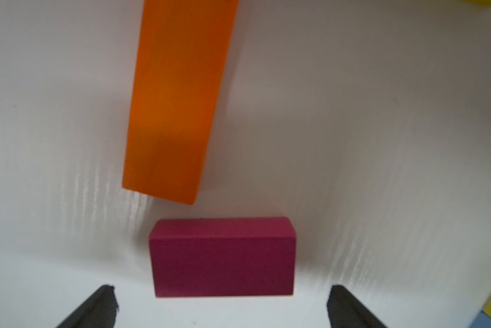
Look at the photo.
Identify whether the long orange bar @ (178,85) is left or right of the gripper in the image.
left
Across and up/down, how far is the small magenta rectangular block @ (221,256) from where the TCP is pointing?
right: 0.1 cm / up: 1.5 cm
how far do I still have to push forward to be even with the small magenta rectangular block @ (221,256)
0.9 cm
